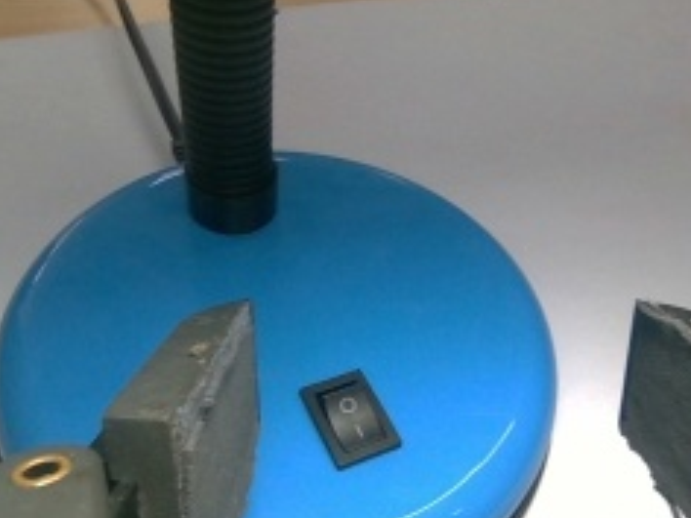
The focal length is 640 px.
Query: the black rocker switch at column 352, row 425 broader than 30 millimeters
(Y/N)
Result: N
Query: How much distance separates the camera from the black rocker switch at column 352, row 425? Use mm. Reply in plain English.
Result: The black rocker switch at column 352, row 425 lies at roughly 135 millimeters from the camera.
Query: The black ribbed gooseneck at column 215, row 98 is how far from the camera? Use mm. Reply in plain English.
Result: Measured from the camera, the black ribbed gooseneck at column 215, row 98 is 143 millimeters away.
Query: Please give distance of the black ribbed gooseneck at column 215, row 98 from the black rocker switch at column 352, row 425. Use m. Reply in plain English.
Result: The distance from the black ribbed gooseneck at column 215, row 98 to the black rocker switch at column 352, row 425 is 0.080 meters.
